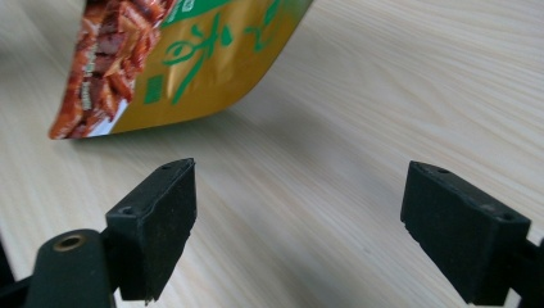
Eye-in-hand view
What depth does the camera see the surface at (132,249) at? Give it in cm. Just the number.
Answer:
6.2
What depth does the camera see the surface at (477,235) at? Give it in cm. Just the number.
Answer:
6.6
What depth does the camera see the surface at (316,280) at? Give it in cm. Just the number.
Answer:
13.3
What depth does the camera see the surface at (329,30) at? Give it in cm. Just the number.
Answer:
23.8
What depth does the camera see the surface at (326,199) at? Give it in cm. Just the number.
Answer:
15.5
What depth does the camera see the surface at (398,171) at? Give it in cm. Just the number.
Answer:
16.0
